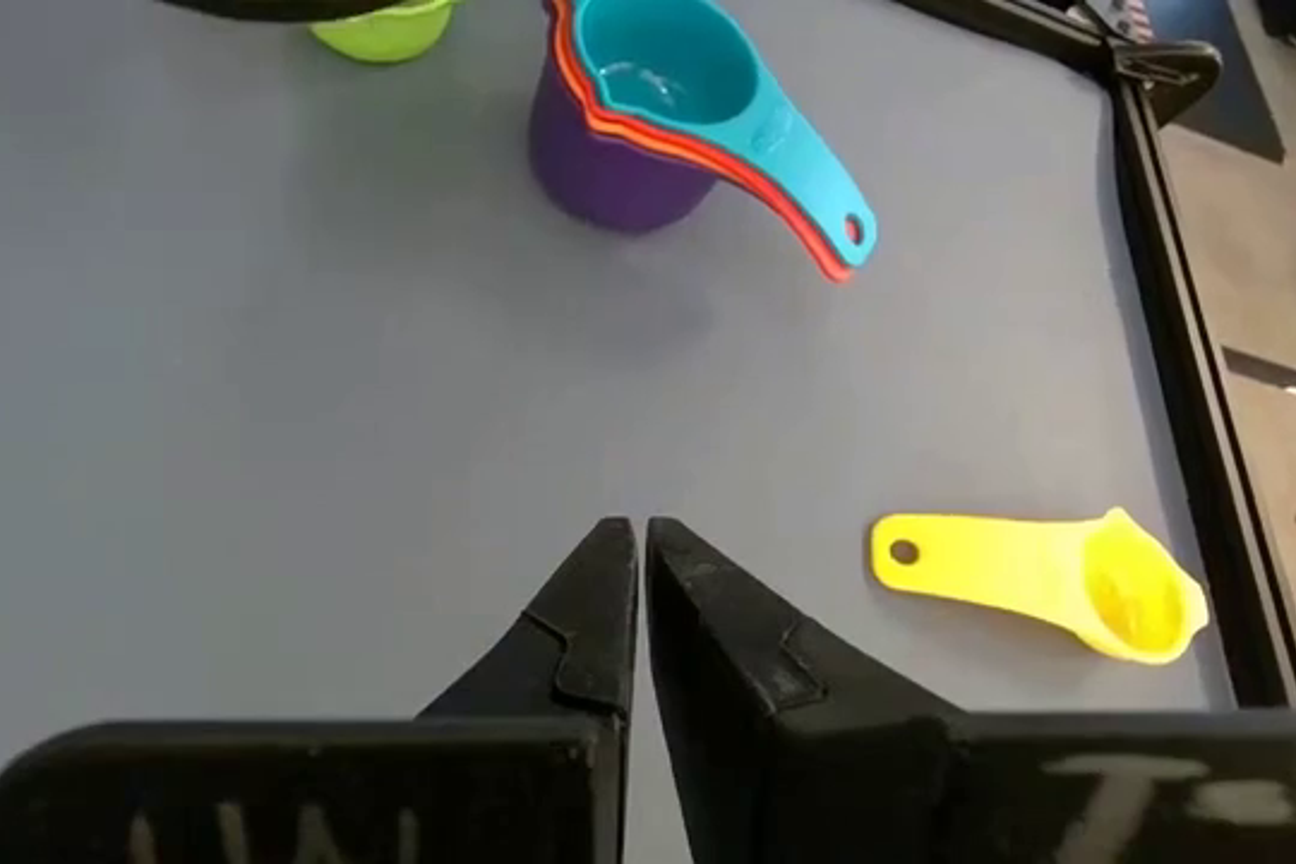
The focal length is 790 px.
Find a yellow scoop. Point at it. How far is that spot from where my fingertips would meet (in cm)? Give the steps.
Where the fingertips would meet: at (658, 562), depth ≈ 10.9 cm
Yellow scoop: at (1047, 579), depth ≈ 28.7 cm
Forward = object depth - fingertip depth = 28.7 - 10.9 = 17.8 cm
Right of the fingertips ≈ 16.1 cm
Down from the fingertips ≈ 3.7 cm
Distance = √(forward² + right² + down²) = √(17.8² + 16.1² + 3.7²) = 24.3 cm
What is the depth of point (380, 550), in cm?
23.9
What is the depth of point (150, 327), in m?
0.24
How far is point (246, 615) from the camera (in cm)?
22.1
